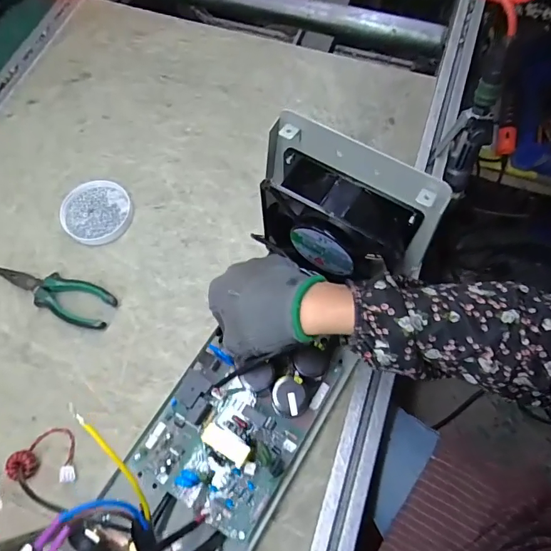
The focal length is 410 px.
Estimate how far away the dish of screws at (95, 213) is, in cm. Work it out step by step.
Endpoints: (59, 212), (132, 212)
Real size: about 9.6 cm
Size in the image = 132 - 59 = 73 px
Depth = focal length * real size / size in the image = 410 * 9.6 / 73 = 53.9 cm
